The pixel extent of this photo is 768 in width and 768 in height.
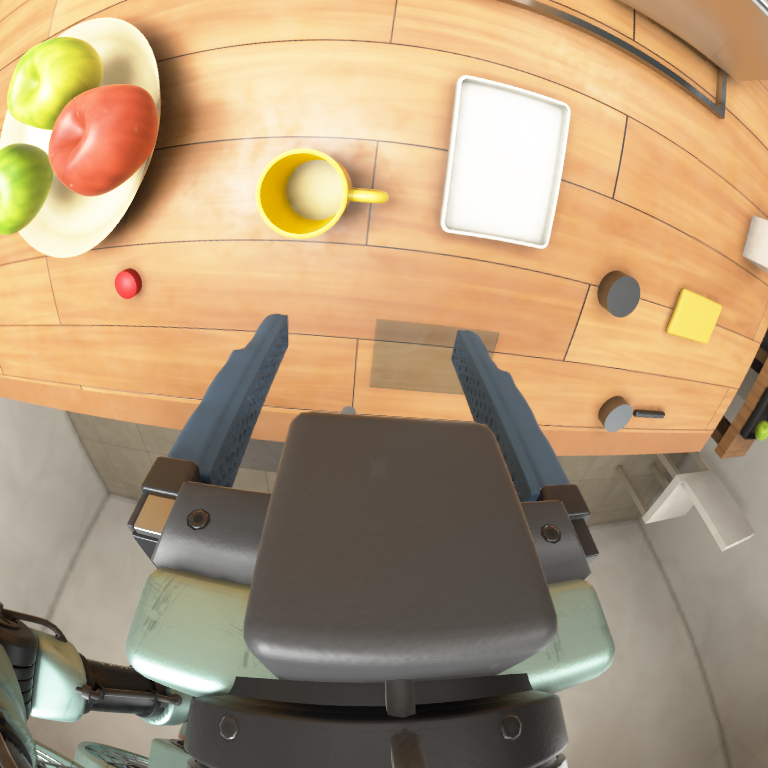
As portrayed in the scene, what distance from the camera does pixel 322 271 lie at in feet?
1.27

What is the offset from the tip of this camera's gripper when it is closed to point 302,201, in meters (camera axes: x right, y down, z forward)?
(-0.083, -0.175, 0.170)

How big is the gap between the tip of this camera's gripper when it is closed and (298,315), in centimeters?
27.8

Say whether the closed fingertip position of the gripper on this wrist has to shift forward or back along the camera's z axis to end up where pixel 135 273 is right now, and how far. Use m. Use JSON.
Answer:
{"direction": "forward", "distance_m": 0.199}

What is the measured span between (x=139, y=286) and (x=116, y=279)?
36mm

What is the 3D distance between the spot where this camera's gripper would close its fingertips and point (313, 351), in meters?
0.29

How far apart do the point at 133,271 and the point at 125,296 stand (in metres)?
0.04

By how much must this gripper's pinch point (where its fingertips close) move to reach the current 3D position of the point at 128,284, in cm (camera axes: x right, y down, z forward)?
(-32.8, -10.7, 19.2)

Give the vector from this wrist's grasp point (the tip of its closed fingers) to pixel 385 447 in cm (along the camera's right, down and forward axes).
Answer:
(0.6, 3.1, -12.1)

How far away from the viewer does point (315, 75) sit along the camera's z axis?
26.1 cm

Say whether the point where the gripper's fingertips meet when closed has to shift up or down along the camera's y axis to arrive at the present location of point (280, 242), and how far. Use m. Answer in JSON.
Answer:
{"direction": "up", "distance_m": 0.139}

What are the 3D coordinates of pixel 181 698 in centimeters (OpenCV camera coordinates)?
(-18.6, 28.9, 18.9)

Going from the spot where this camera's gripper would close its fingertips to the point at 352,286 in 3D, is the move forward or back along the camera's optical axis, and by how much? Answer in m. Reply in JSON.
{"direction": "forward", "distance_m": 0.233}

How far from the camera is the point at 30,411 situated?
1.29 meters

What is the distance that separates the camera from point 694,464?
1.89 m

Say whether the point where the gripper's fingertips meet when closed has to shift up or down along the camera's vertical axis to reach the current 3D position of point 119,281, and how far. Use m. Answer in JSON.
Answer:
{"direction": "up", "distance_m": 0.112}

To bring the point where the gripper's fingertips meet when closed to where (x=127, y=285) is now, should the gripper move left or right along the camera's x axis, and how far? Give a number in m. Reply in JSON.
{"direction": "left", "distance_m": 0.330}

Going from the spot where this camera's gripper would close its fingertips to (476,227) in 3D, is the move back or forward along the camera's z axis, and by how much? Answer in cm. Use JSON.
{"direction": "forward", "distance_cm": 19.1}

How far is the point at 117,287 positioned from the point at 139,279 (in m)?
0.03

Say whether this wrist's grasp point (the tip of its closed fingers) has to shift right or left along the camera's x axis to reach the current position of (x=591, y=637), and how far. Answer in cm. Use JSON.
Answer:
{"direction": "right", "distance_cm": 4.0}
